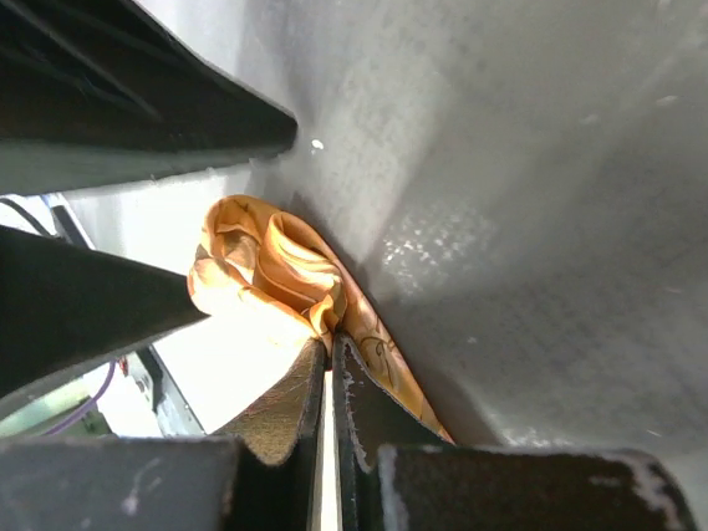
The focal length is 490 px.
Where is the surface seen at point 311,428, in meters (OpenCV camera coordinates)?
(-0.007, 0.028, 0.082)

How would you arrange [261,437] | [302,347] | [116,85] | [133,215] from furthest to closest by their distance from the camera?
[133,215]
[302,347]
[116,85]
[261,437]

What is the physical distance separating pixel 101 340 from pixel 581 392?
0.138 m

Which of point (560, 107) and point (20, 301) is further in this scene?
point (20, 301)

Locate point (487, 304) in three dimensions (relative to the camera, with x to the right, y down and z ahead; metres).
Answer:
(0.029, 0.008, 0.105)

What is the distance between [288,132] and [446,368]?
71 mm

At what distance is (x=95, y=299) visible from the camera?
0.160m

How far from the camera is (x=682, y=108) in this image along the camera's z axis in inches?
2.63

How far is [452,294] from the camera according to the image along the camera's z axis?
0.112 m

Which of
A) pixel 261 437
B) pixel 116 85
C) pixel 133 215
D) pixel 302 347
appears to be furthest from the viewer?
pixel 133 215

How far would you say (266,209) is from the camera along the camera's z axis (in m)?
0.149

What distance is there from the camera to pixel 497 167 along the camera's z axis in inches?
3.60

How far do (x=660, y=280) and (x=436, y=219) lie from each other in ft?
0.147

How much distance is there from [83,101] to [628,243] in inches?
3.94

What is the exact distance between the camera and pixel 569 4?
2.85 inches

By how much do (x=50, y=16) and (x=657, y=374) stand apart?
0.130m

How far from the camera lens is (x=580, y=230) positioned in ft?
0.276

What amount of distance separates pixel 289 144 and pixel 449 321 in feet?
0.195

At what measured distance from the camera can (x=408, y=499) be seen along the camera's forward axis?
0.031 m

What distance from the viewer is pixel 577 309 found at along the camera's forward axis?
89 millimetres

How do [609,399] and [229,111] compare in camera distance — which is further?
[229,111]

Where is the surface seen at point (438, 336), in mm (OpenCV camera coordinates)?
(21, 18, 121)

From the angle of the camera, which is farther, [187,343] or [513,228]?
[187,343]
